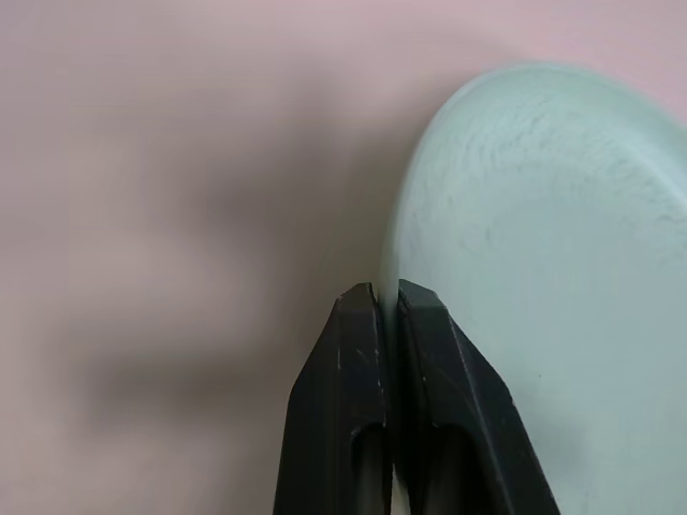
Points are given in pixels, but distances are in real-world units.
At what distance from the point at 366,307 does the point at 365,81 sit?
11.0cm

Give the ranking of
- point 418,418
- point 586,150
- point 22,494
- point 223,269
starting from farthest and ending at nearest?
point 586,150
point 223,269
point 22,494
point 418,418

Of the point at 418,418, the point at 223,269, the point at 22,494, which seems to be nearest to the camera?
the point at 418,418

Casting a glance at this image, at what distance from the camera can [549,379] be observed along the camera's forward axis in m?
0.125

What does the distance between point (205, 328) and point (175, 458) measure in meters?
0.031

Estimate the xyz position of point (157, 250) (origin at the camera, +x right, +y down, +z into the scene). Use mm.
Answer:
(-51, -3, 116)

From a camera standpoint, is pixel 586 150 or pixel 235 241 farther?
pixel 586 150

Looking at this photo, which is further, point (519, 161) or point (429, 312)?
point (519, 161)

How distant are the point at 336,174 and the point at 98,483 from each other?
0.104 meters

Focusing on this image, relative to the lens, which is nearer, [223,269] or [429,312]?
[429,312]

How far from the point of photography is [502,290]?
0.129 m

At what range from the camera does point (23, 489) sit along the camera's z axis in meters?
0.088

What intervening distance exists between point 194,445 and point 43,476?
31 mm

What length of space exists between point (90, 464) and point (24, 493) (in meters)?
0.013

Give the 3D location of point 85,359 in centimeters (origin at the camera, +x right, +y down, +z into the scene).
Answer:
(-6.1, 2.4, 10.0)

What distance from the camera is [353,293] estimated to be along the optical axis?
84 millimetres

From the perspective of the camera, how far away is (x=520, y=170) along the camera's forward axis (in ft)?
0.484

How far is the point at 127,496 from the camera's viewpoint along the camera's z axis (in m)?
0.093

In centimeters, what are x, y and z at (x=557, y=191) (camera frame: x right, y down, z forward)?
(7.8, -2.5, 15.4)

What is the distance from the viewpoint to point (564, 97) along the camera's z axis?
160mm

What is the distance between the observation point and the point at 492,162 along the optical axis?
0.142 meters

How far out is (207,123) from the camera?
5.33 inches

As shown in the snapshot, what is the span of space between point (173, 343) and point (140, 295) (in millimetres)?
16
